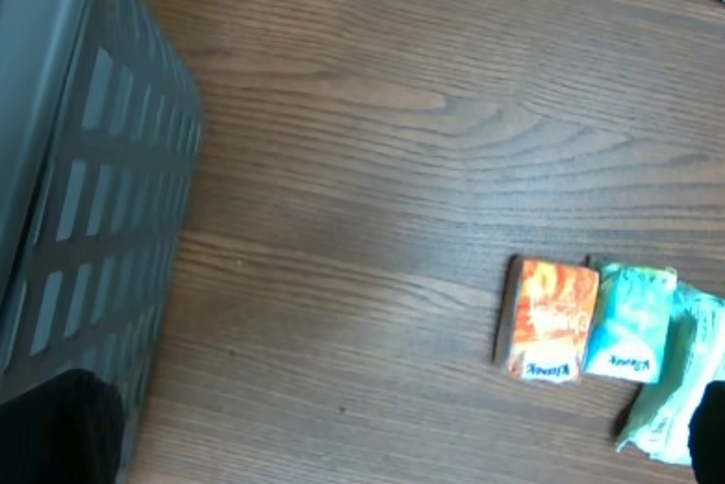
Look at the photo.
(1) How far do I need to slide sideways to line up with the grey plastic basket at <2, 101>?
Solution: 76 mm left
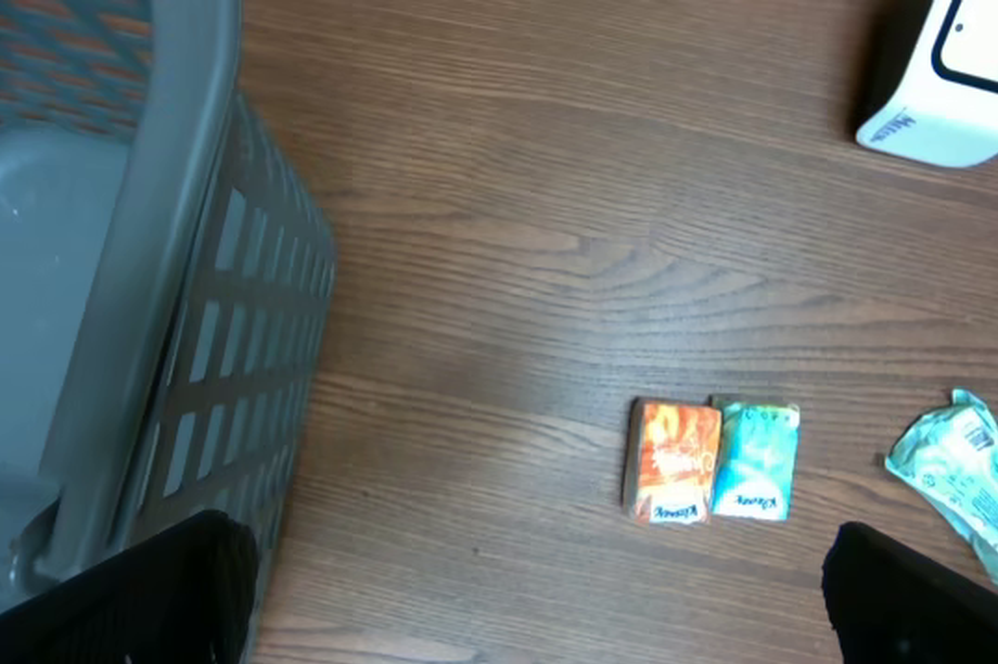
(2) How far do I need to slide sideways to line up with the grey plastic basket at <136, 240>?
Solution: 76 mm left
